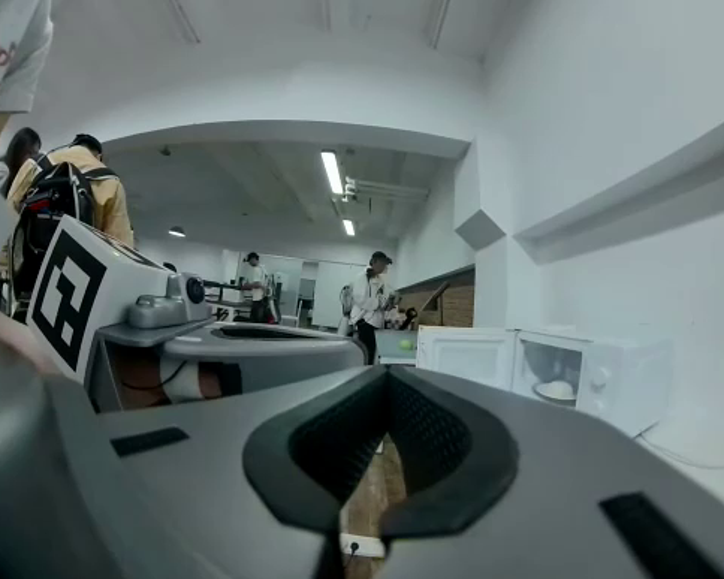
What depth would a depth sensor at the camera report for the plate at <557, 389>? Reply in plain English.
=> The z-distance from the camera to the plate at <557, 389> is 0.55 meters.
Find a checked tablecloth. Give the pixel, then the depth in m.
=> I can't tell, because I don't see any checked tablecloth.
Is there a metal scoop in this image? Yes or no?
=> No.
